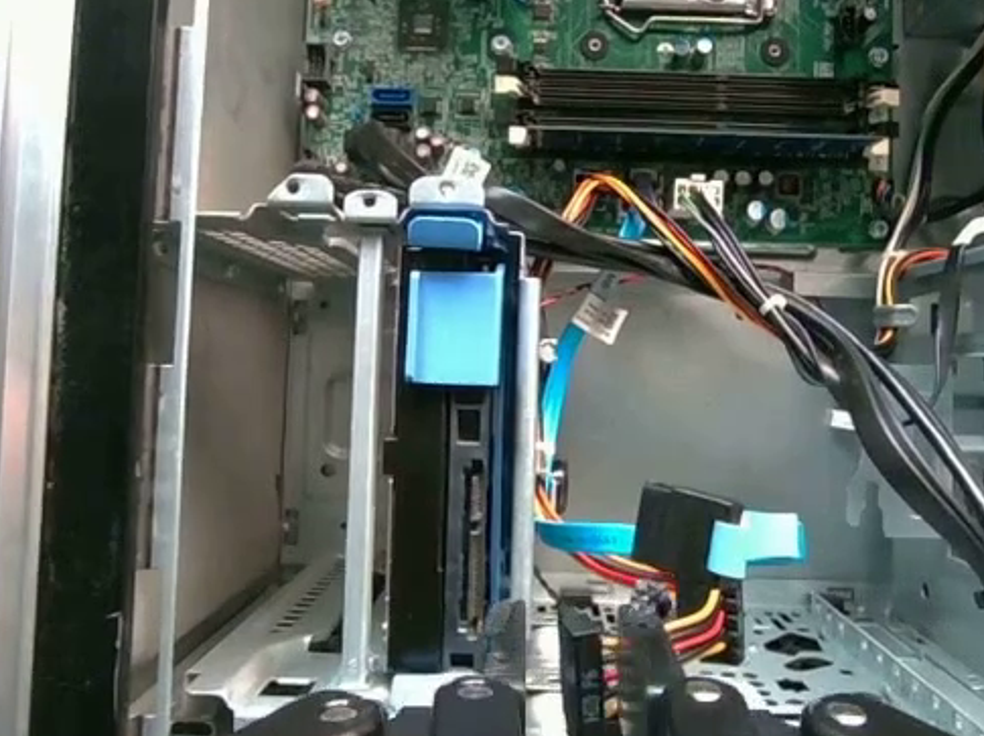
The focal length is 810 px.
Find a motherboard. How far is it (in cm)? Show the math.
Position in the image: (558, 3)
Edges: (307, 36), (891, 36)
Apparent size = 891 - 307 = 584 px
True size ≈ 24.4 cm
Distance from the camera = focal length * true size / apparent size = 810 * 24.4 / 584 = 33.8 cm
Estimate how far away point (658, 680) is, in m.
0.120
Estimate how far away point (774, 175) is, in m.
0.326
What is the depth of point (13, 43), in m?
0.350
